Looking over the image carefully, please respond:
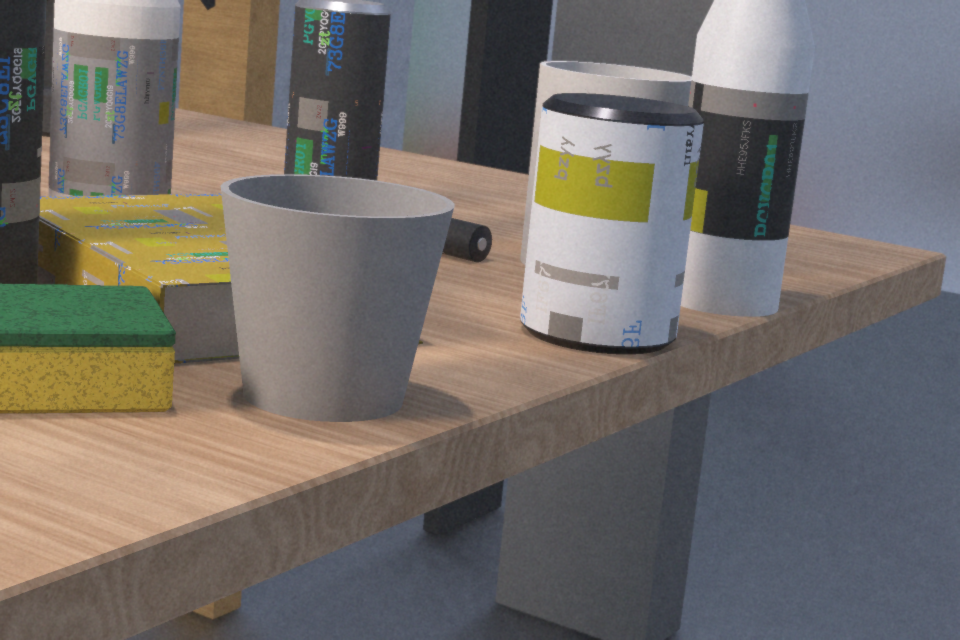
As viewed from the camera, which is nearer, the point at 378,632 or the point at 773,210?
the point at 773,210

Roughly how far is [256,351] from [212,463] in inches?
2.66

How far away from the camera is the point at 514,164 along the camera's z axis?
2.719m

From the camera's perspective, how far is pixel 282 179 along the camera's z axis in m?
0.656

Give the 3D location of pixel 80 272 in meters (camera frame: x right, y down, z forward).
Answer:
(-0.175, -0.021, 0.726)

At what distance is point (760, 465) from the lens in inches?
130.12

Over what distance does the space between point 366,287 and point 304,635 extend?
1815 mm

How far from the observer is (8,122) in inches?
27.36

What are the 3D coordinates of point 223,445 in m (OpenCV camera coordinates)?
(-0.089, 0.044, 0.577)

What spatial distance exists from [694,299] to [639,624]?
158.7 cm

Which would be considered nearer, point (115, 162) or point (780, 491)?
point (115, 162)

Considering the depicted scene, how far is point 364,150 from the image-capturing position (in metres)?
0.925

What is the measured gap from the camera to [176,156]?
3.901 feet

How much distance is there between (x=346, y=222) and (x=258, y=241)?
0.115 ft

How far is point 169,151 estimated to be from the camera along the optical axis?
3.092 ft

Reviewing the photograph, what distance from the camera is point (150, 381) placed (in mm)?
600

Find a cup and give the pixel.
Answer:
[330,290]

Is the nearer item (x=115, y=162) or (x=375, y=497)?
(x=375, y=497)
